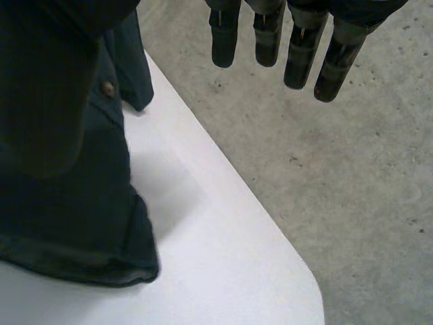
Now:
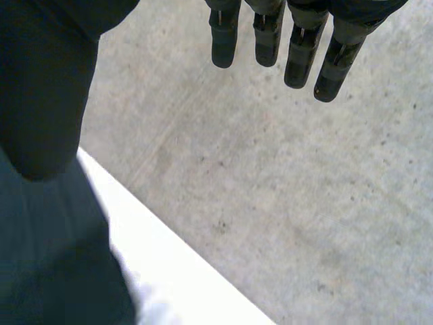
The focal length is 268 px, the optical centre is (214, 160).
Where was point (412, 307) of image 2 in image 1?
[365, 189]
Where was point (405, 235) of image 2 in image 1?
[387, 127]
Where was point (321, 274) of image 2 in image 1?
[296, 148]
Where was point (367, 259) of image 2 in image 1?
[343, 143]
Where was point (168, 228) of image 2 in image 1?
[165, 78]
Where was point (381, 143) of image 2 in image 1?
[404, 28]
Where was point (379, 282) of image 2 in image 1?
[346, 164]
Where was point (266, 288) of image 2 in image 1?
[244, 150]
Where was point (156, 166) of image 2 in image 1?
[165, 12]
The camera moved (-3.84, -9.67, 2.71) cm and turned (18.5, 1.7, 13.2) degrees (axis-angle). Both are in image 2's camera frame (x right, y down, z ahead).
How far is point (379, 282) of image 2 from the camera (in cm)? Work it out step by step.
Match in image 1: (346, 164)
Lens distortion: small
Corrected for the turn = (346, 164) rotated by (-18.5, -1.7, -13.2) degrees = (349, 221)
Shift in y = 221 - 282 = -61 px
Pixels from centre = 221 - 160 = 61 px
Depth = (focal length * move down - pixels from centre * move ahead) / shift = (268 * (-9.67) - 61 * 2.71) / (-61) = (-2591.56 - 165.31) / (-61) = -2756.87 / (-61) = 45.2 cm
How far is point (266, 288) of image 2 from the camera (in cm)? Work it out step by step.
Match in image 1: (244, 150)
Lens distortion: small
Corrected for the turn = (244, 150) rotated by (-18.5, -1.7, -13.2) degrees = (244, 232)
Shift in y = 232 - 288 = -56 px
Pixels from centre = 232 - 160 = 72 px
Depth = (focal length * move down - pixels from centre * move ahead) / shift = (268 * (-9.67) - 72 * 2.71) / (-56) = (-2591.56 - 195.12) / (-56) = -2786.68 / (-56) = 49.8 cm
